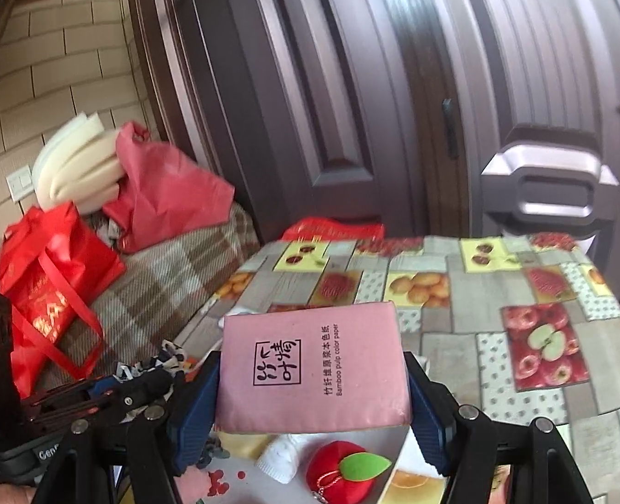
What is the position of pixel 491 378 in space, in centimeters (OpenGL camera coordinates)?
(23.2, -15.4, -28.0)

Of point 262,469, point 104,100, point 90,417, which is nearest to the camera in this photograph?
point 90,417

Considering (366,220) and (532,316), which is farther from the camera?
(366,220)

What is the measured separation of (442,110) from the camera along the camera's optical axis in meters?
0.55

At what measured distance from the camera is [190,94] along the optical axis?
28.24 inches

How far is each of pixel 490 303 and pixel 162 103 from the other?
101.5 centimetres

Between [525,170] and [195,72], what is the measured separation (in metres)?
1.00

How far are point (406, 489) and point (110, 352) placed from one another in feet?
1.90

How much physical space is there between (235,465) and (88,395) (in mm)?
197

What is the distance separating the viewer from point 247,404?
0.09m

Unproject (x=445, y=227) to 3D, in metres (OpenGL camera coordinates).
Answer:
(0.356, 0.071, -0.688)

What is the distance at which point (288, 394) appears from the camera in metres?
0.09

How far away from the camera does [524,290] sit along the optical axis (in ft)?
1.26

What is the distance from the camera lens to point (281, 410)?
0.291 ft

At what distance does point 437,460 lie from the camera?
6.0 centimetres

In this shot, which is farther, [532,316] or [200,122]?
[200,122]

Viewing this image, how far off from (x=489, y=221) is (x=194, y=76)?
98.9 centimetres

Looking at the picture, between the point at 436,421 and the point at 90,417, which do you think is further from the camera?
the point at 90,417

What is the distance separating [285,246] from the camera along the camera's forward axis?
0.72 meters

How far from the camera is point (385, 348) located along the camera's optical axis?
0.320 ft

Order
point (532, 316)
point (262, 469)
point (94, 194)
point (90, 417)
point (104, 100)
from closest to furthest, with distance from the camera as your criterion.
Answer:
point (90, 417)
point (262, 469)
point (532, 316)
point (94, 194)
point (104, 100)

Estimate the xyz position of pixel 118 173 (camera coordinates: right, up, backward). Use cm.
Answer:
(-47.2, 20.9, -56.9)

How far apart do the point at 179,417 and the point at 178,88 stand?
920 millimetres
